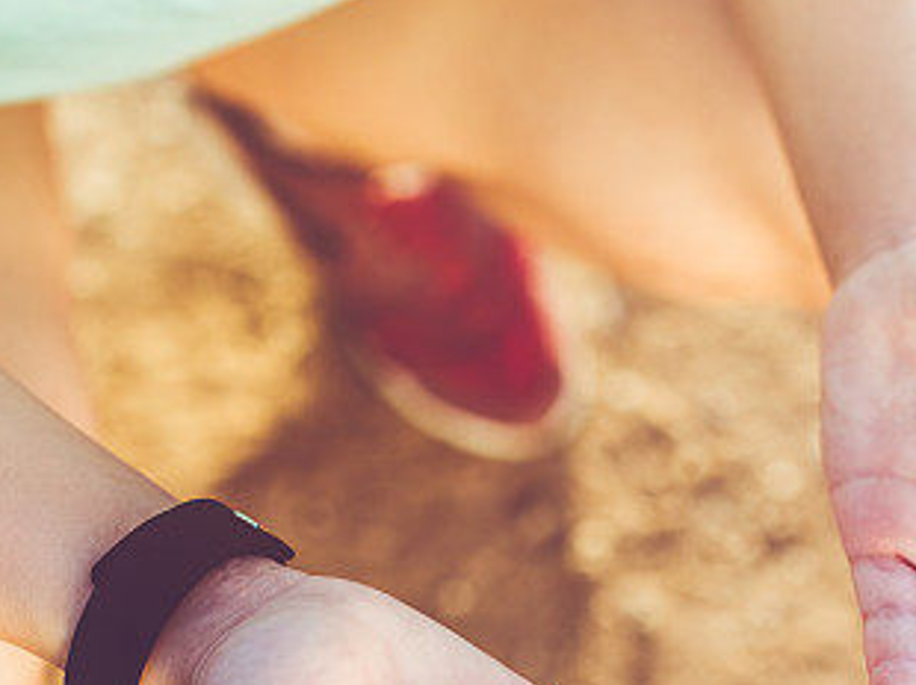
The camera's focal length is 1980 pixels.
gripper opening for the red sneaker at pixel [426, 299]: 7.7 centimetres
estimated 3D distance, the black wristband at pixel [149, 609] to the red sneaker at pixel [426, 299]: 33.0 centimetres
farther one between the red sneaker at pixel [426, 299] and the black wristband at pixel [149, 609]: the red sneaker
